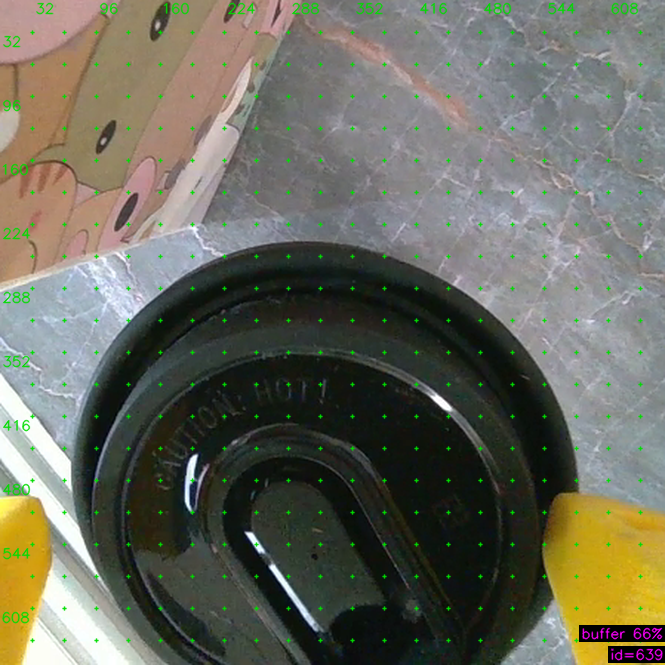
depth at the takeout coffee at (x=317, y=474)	9 centimetres.
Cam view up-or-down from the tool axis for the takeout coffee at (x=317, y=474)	Up.
